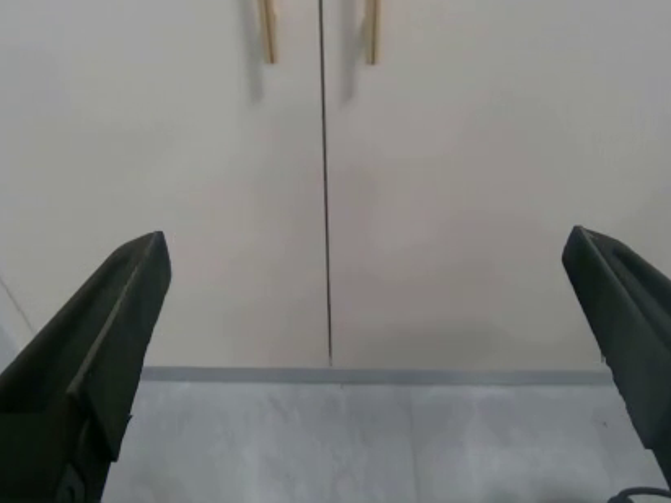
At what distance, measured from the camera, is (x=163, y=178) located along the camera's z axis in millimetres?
536

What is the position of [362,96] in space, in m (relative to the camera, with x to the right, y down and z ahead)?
(0.024, -0.138, 0.477)

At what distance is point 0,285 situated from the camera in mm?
642

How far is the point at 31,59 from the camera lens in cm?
45.7

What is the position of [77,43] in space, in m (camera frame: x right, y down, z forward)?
(-0.217, -0.176, 0.448)

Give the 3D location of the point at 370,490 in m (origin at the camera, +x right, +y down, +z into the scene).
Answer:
(0.049, 0.330, 0.716)

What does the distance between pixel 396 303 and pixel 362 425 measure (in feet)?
0.798

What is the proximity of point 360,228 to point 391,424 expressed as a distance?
362 mm

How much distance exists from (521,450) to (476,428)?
2.73 inches

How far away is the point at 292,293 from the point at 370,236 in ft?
0.420

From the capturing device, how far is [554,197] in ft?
1.801

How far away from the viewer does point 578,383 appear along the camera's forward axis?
2.727 feet

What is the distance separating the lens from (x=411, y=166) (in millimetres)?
525

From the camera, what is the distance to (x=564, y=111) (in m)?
0.485

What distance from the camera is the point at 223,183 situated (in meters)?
0.539

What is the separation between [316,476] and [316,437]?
0.195ft

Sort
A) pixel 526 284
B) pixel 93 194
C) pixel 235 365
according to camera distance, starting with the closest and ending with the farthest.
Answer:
1. pixel 93 194
2. pixel 526 284
3. pixel 235 365

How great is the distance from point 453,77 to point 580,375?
56.1 cm

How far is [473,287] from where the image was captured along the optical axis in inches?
24.98

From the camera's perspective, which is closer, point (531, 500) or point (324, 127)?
point (324, 127)

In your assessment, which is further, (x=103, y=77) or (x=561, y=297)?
(x=561, y=297)

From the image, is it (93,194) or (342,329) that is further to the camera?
(342,329)

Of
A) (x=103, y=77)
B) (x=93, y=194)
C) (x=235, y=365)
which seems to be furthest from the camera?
(x=235, y=365)
